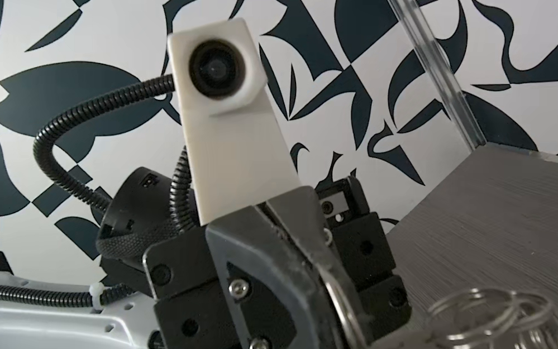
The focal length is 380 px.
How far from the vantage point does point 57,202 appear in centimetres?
69.1

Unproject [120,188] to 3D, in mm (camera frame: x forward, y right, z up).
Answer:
(227, -90, -8)

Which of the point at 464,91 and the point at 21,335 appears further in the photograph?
the point at 464,91

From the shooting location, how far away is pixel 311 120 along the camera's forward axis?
0.75 meters

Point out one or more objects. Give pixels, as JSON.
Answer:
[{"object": "keyring", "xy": [343, 302]}]

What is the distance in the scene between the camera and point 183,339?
0.15 metres

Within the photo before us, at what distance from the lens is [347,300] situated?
0.264 ft

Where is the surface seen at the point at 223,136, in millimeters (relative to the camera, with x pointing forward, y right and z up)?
(166, -24, 15)

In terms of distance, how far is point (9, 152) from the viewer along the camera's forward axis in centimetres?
66.2

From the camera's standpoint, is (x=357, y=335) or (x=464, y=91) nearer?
(x=357, y=335)

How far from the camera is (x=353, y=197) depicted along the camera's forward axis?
17.7 cm

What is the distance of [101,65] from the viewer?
66.2cm

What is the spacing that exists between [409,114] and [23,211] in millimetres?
737

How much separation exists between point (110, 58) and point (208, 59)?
586 mm

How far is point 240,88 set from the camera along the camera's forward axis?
15.3 centimetres

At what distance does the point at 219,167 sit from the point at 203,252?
0.04 meters

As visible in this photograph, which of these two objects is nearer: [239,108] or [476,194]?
[239,108]

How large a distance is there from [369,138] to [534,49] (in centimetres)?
33.4
